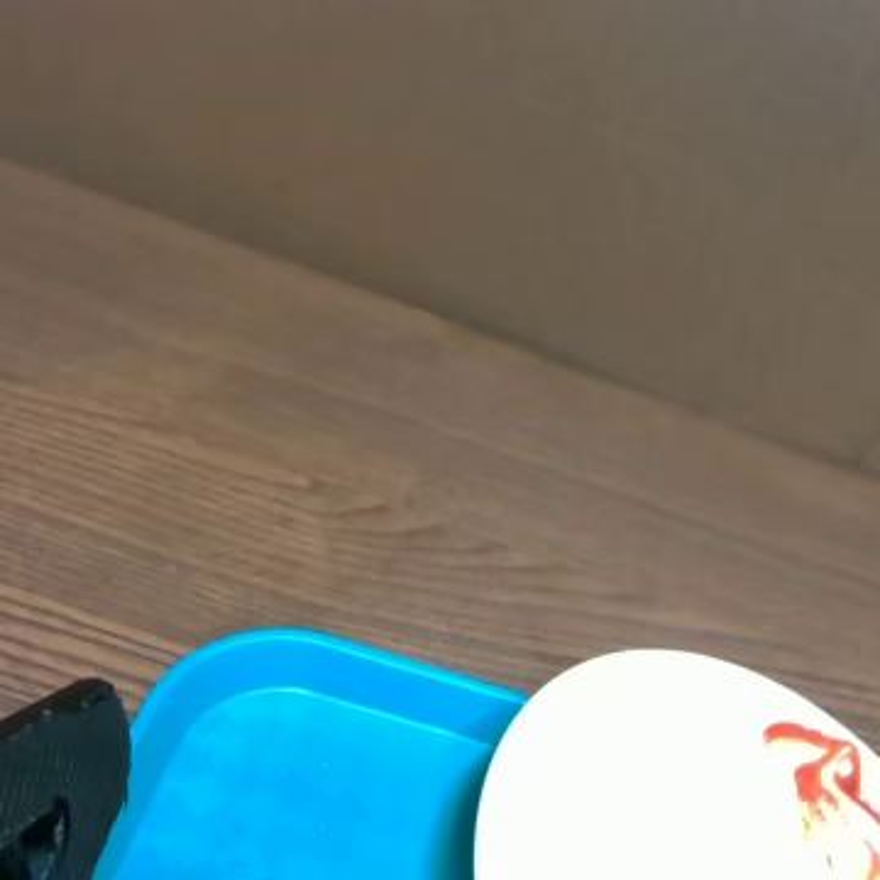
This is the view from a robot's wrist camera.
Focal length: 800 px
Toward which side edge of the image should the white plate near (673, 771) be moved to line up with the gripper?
left
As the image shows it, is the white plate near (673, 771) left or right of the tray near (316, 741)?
right
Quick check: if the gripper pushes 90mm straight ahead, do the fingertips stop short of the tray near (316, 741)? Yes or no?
Yes
